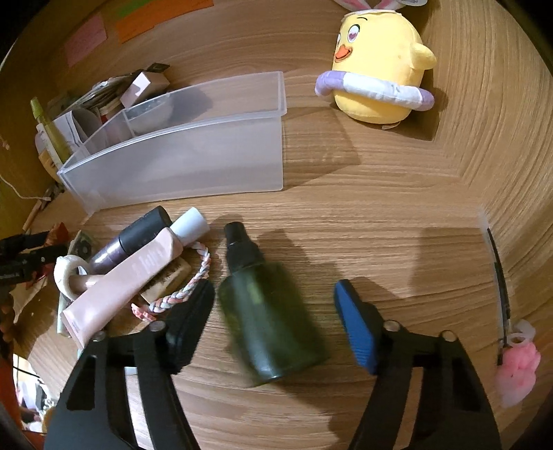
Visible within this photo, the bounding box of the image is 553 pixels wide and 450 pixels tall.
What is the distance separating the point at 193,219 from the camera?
0.465ft

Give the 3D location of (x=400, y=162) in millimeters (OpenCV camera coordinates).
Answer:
(141, -74, 197)

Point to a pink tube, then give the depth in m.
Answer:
[127, 280], 0.116 m

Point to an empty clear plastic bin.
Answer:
(190, 162)

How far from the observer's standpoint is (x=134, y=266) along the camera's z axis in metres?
0.123

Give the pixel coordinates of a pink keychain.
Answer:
(518, 370)

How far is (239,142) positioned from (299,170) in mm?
76

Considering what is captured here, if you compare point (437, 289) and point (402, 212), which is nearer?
point (437, 289)

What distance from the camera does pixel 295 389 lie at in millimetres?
90

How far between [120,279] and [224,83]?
0.256 m

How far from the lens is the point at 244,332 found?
3.47 inches

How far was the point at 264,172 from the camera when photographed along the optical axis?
0.549 ft

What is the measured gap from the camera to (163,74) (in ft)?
0.967

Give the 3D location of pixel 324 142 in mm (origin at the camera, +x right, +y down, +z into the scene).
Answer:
(61, -101, 228)

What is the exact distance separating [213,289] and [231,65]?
1.237 ft

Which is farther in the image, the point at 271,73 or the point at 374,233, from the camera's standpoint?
the point at 271,73

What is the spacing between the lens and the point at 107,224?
0.618 ft

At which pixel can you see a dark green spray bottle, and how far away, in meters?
(270, 318), 0.088 meters

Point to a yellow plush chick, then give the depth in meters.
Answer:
[376, 69], 0.164 meters

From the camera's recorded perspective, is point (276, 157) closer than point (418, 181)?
Yes

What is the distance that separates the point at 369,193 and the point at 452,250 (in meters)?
0.090

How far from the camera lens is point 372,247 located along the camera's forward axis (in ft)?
0.457
